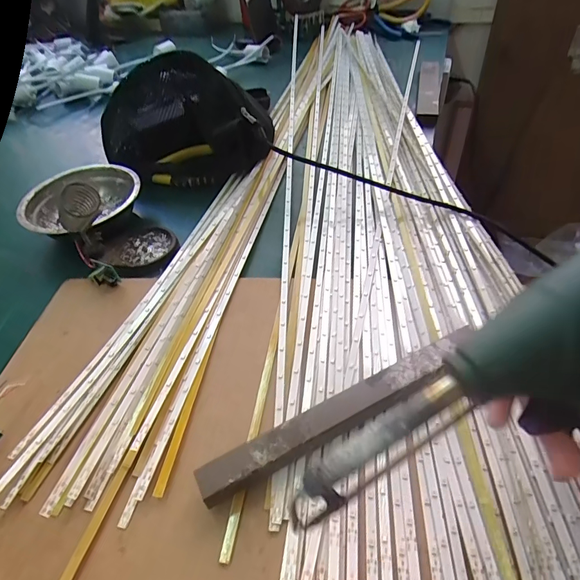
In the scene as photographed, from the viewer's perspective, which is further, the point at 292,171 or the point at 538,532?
the point at 292,171

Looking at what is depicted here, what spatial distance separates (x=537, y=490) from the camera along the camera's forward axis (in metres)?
0.245

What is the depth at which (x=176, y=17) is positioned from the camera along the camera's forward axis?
0.891 m

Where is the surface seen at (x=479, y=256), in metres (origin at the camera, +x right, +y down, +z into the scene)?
(0.177, -0.032, 0.378)

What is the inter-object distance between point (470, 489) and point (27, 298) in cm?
40.9

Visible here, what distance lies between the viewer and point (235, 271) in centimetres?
38.7

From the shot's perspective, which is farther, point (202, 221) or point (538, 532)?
point (202, 221)

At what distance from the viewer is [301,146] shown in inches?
21.37

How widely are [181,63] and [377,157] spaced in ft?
0.806

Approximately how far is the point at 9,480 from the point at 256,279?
0.233m

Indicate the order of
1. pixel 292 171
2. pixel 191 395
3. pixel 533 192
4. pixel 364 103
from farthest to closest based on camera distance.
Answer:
1. pixel 533 192
2. pixel 364 103
3. pixel 292 171
4. pixel 191 395

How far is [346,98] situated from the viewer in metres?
0.596

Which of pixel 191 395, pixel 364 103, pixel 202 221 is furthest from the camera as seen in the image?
pixel 364 103

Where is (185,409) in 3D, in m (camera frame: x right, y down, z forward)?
(-0.075, 0.086, 0.290)

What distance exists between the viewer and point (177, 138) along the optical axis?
0.522 m

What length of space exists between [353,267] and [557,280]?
0.221 meters

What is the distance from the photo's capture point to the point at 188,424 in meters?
0.282

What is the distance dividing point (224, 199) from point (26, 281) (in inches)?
8.63

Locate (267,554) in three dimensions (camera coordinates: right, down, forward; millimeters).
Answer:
(-13, 149, 228)

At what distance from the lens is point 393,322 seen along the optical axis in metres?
0.336

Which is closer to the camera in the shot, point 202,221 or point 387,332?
point 387,332

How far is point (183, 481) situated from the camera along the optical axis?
0.254 m

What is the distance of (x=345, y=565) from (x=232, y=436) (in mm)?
101
